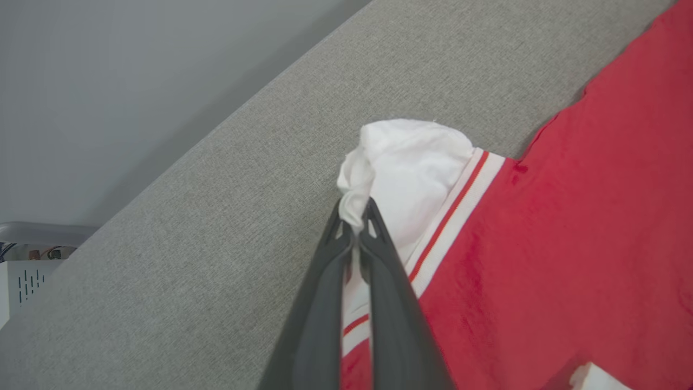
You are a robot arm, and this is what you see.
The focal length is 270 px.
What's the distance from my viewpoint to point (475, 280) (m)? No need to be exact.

Approx. 0.15 m

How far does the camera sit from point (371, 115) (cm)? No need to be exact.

Approx. 19 cm

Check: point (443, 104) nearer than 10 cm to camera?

No

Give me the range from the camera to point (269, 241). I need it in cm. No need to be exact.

Approx. 17 cm

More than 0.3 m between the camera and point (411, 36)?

No

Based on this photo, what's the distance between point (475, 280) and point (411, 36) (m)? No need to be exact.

Approx. 0.18 m

